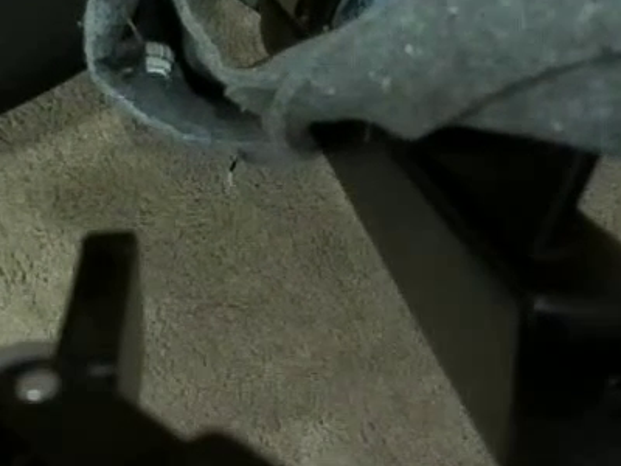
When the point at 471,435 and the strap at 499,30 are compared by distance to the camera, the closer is the strap at 499,30.
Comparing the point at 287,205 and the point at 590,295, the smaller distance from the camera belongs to the point at 590,295.
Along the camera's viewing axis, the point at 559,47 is 15.3 centimetres out.
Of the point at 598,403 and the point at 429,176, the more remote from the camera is the point at 429,176.
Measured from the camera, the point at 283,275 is 110.8 centimetres away.
